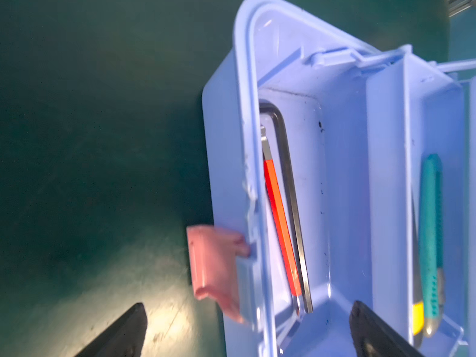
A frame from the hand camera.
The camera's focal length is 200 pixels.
> Put a dot at the midpoint of the pink plastic latch at <212, 263> and the dark steel hex key at <291, 198>: is the pink plastic latch at <212, 263> to the dot's left or right?
left
> If the dark steel hex key at <291, 198> were stacked directly on top of the pink plastic latch at <212, 263>, which way would the dark steel hex key at <291, 198> have to shift sideways in the image: left or right?
left
